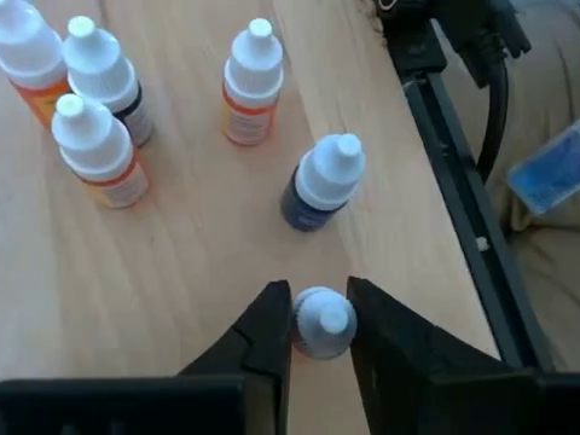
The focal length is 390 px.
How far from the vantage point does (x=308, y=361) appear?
128 millimetres

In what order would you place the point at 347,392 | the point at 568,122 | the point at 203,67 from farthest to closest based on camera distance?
1. the point at 568,122
2. the point at 203,67
3. the point at 347,392

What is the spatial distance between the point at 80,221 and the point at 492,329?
0.150 meters

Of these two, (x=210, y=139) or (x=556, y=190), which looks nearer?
(x=210, y=139)

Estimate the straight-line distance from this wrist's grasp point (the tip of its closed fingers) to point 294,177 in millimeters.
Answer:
33

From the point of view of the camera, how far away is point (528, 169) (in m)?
0.466

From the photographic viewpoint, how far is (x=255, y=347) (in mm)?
67

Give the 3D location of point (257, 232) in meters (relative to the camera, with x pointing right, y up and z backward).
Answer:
(-0.011, -0.005, -0.137)

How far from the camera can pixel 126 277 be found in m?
0.124

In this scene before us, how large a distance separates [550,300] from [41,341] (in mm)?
474

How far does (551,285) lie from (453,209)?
363 mm

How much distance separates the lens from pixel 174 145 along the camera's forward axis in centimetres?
14.0

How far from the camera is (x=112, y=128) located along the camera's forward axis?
95 mm

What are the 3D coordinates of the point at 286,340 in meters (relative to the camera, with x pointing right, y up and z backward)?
(-0.001, -0.023, -0.073)

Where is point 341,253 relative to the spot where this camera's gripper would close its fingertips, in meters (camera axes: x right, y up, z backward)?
(0.011, 0.007, -0.031)

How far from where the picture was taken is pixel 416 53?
0.167 metres

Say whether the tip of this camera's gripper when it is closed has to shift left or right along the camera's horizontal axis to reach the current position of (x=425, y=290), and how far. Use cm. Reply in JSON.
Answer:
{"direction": "right", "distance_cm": 4.2}

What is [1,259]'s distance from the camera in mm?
119

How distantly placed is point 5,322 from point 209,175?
0.255 ft

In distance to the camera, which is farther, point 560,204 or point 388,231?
point 560,204

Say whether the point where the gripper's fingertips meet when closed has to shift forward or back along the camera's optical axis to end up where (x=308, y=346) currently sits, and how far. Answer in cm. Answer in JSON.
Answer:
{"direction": "back", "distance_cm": 1.9}

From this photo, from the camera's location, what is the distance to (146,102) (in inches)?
5.62

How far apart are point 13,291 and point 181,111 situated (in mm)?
81

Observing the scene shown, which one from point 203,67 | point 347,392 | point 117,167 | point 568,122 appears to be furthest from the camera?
point 568,122

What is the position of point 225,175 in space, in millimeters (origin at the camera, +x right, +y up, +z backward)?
(-23, 15, -140)

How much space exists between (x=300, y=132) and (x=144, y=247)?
0.233ft
